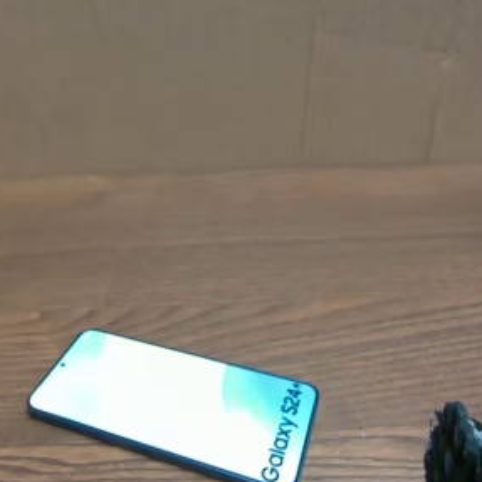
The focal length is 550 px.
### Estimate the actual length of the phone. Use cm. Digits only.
15.4

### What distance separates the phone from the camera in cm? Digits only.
29.9

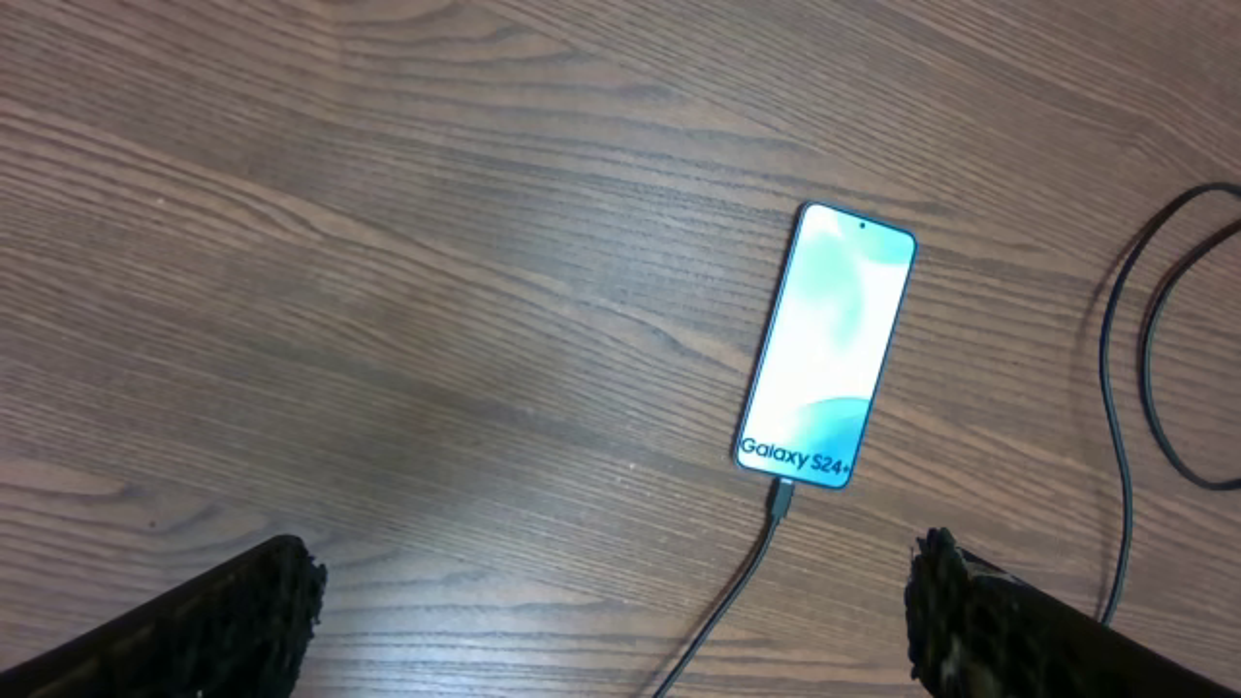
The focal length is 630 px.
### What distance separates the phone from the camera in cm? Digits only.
36.1

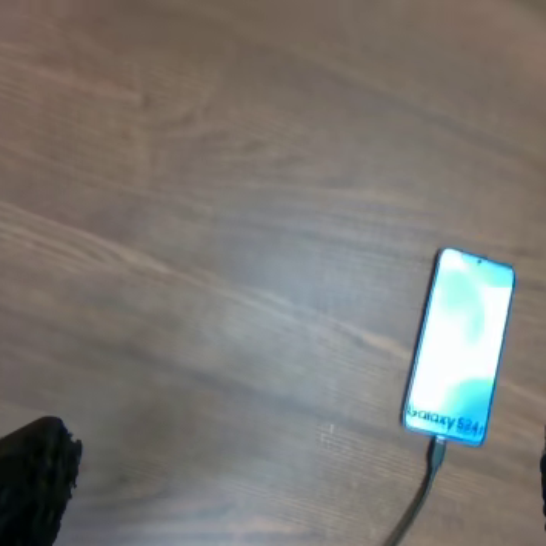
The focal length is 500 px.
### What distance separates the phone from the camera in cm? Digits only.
43.3

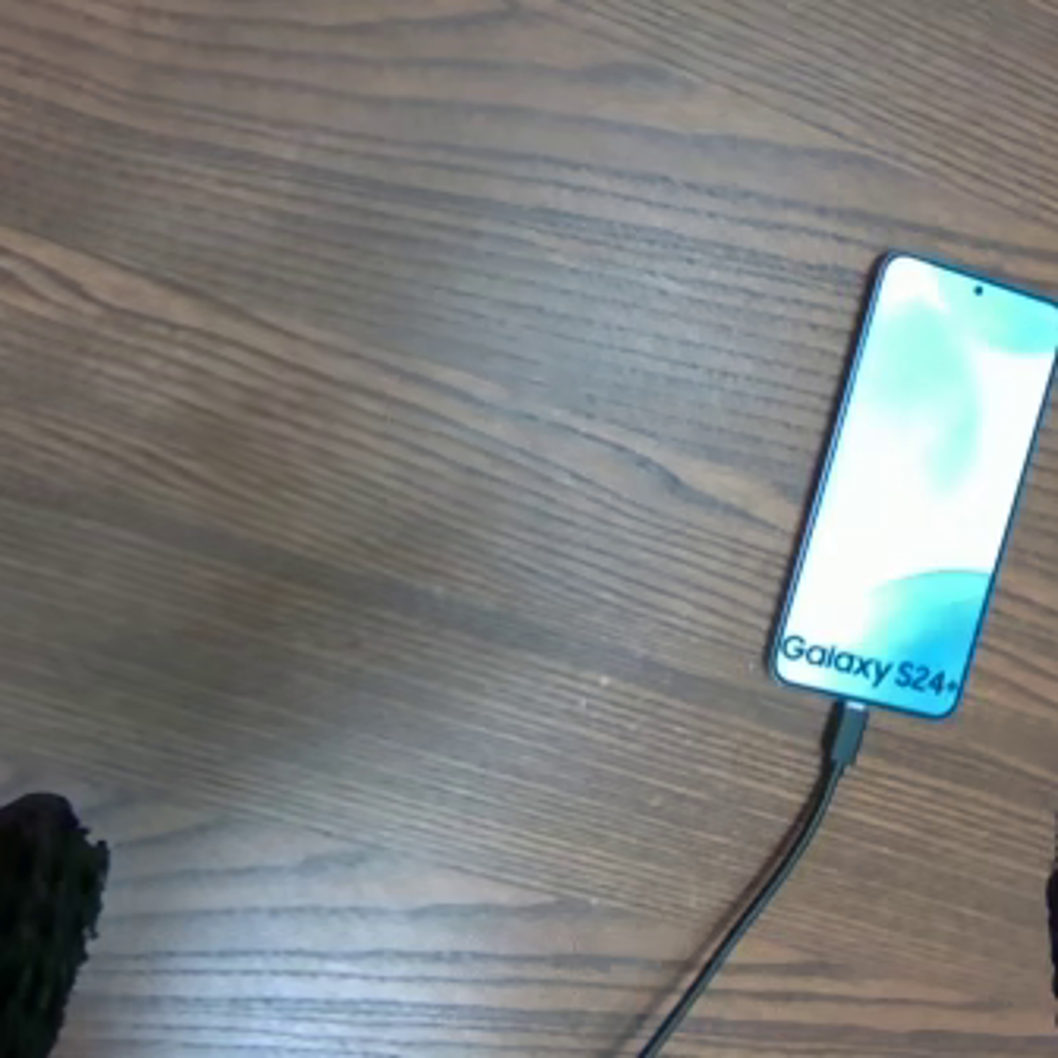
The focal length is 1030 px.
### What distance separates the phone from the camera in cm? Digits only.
36.1

